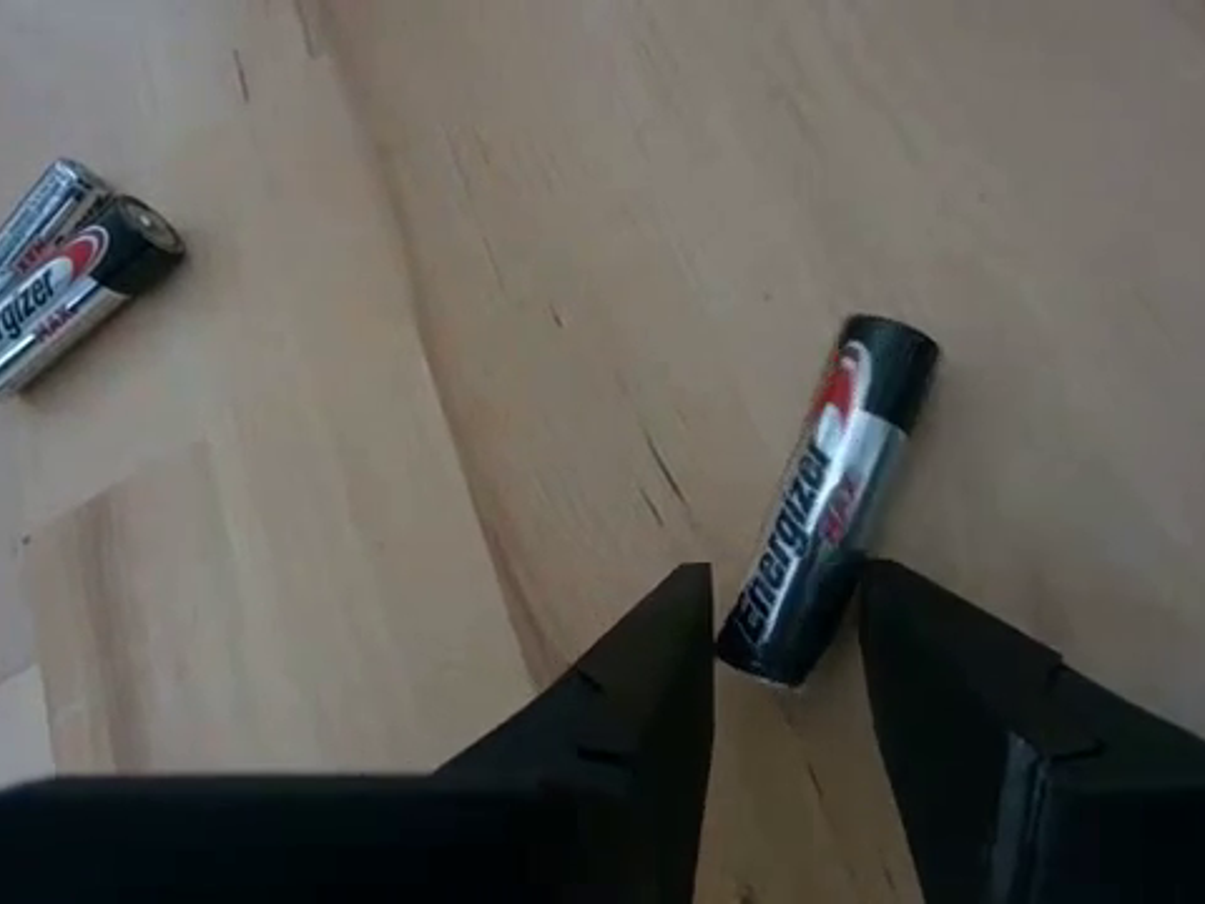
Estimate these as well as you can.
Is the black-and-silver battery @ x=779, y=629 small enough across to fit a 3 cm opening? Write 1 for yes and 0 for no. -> 1
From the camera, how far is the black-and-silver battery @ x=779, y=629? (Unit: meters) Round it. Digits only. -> 0.10
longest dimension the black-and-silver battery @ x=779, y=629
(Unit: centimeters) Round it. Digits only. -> 5
